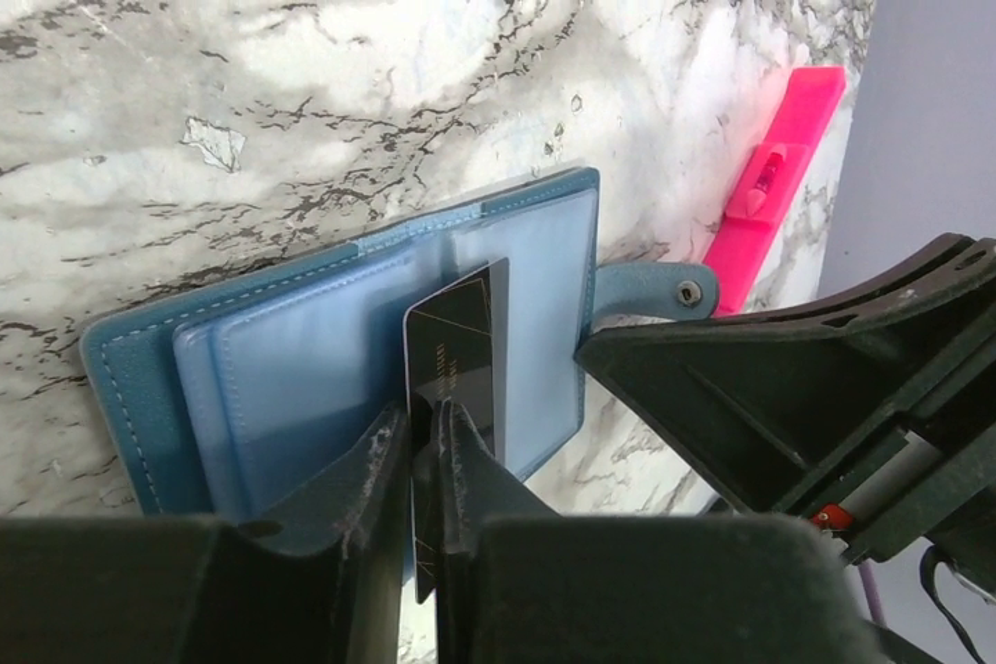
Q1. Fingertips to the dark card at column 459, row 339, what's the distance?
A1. approx. 2.1 centimeters

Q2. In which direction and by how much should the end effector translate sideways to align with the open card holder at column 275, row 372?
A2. left by 2.9 centimeters

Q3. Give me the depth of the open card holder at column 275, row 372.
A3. approx. 12.2 centimeters

